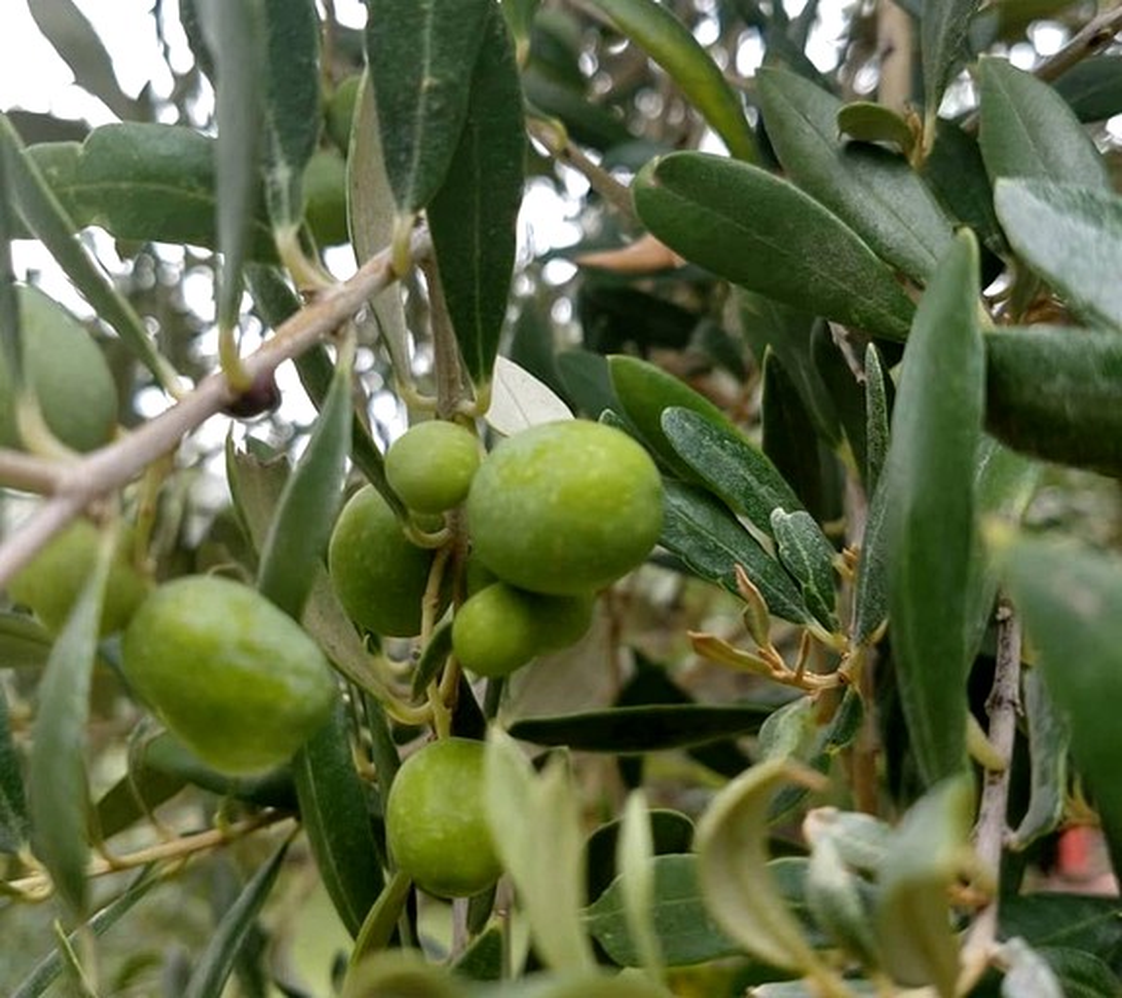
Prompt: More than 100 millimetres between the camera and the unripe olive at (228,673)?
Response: yes

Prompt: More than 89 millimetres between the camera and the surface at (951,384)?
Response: yes

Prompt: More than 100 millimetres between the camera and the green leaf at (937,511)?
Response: yes

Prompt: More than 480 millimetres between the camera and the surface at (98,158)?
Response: no

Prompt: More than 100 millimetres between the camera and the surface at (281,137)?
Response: yes

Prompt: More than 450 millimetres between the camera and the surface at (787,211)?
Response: no

